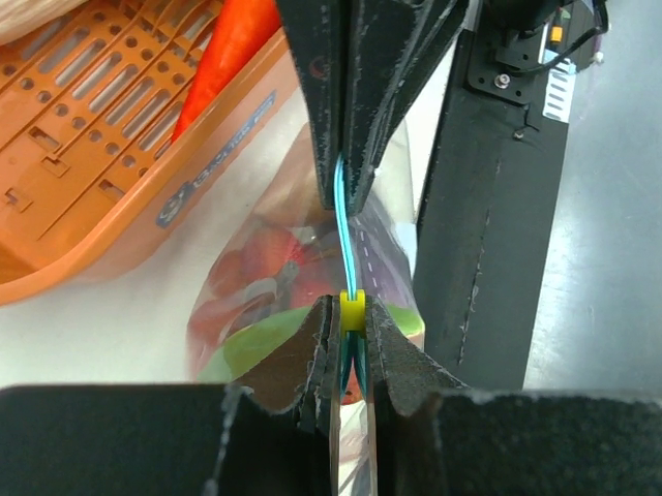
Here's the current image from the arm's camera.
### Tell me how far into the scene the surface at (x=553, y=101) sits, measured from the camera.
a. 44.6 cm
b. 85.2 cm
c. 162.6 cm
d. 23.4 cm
a.

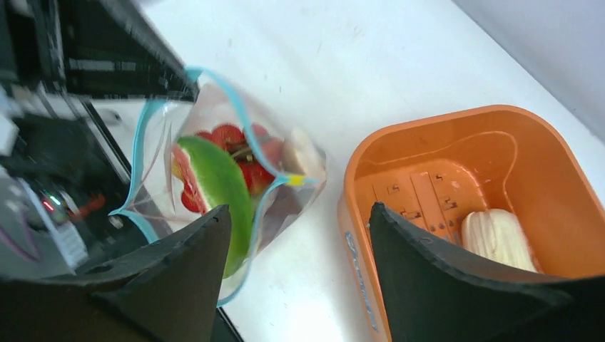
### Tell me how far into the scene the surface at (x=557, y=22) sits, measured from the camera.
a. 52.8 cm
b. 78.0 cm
a.

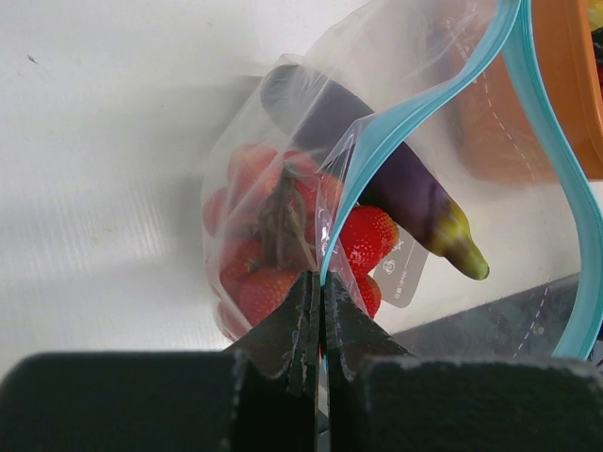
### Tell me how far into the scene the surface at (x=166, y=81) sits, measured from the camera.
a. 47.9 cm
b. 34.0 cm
b.

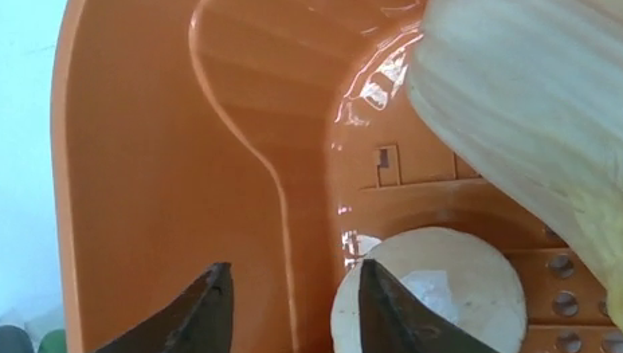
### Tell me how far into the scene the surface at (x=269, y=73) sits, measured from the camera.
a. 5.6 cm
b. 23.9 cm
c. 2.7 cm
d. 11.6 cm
b.

